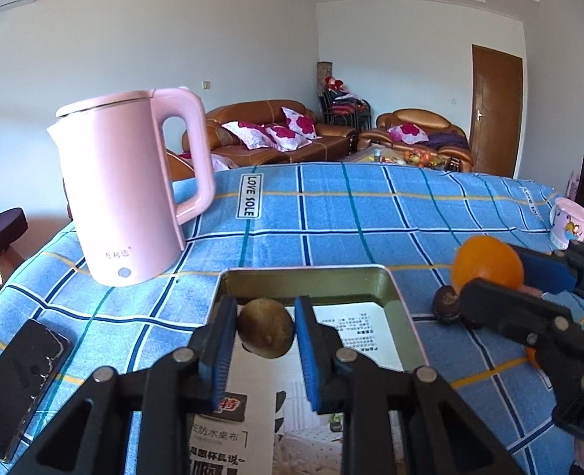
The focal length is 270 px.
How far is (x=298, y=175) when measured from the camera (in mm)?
437

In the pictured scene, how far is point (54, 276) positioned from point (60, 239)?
0.093 metres

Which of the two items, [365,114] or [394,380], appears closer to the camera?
[394,380]

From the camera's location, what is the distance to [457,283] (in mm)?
110

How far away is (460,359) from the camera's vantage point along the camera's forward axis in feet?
0.601

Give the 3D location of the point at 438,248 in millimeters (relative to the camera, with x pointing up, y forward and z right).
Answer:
(-16, 333, 206)

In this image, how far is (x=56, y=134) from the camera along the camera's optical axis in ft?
0.603

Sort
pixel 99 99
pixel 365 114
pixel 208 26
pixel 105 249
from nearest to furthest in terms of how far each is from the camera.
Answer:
pixel 99 99
pixel 105 249
pixel 208 26
pixel 365 114

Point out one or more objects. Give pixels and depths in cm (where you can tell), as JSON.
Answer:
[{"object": "brown kiwi", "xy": [266, 328], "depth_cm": 11.0}, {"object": "open tin box", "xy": [397, 301], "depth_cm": 19.9}, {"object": "blue checked tablecloth", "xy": [360, 218], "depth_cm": 38.1}, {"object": "black phone", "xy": [18, 389]}, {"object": "pink cup", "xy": [570, 223]}, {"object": "pink kettle", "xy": [129, 188], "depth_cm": 23.9}]

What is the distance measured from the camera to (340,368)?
0.245 feet

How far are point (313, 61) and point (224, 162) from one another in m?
3.495

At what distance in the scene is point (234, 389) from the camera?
6.71 inches

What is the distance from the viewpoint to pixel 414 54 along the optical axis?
122.33 inches

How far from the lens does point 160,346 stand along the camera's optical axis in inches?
7.63

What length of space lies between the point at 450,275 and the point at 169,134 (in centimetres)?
252.5

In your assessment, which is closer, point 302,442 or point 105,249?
point 302,442

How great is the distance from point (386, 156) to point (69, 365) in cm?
227.3

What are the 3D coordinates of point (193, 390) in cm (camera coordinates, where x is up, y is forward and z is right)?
(-4.4, 6.4, -2.7)
